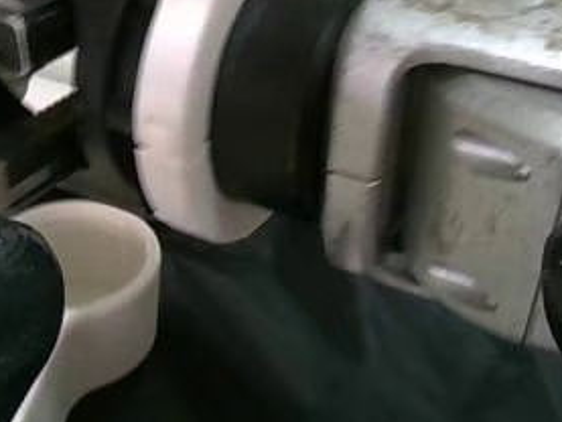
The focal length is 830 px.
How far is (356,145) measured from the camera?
13.7cm

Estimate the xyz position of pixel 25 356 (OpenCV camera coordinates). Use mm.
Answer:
(-28, 16, 87)

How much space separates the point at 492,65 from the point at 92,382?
0.161 meters

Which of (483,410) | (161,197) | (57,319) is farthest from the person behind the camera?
(483,410)

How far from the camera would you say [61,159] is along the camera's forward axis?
16.9 centimetres

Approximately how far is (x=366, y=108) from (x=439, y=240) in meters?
0.027

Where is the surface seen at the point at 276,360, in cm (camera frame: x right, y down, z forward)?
(-0.2, 4.9, 27.3)

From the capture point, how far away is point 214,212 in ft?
0.512

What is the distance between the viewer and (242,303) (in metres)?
0.293

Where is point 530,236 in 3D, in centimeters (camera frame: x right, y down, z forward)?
(3.8, 0.4, 13.2)

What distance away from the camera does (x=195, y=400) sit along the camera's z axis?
0.842 feet

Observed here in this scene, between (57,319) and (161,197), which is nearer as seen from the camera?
(57,319)

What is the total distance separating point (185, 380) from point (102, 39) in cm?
14.1

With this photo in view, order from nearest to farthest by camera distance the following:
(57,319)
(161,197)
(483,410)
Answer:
(57,319)
(161,197)
(483,410)

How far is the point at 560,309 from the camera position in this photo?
9.9cm

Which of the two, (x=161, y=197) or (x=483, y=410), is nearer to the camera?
(x=161, y=197)

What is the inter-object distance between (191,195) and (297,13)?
3.8 cm

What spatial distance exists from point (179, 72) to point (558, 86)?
6.0 centimetres

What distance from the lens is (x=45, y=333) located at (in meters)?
0.093

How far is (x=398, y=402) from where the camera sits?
0.875 ft

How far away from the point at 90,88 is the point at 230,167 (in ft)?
0.107

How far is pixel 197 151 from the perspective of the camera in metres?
0.146

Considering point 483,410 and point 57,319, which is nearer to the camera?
point 57,319
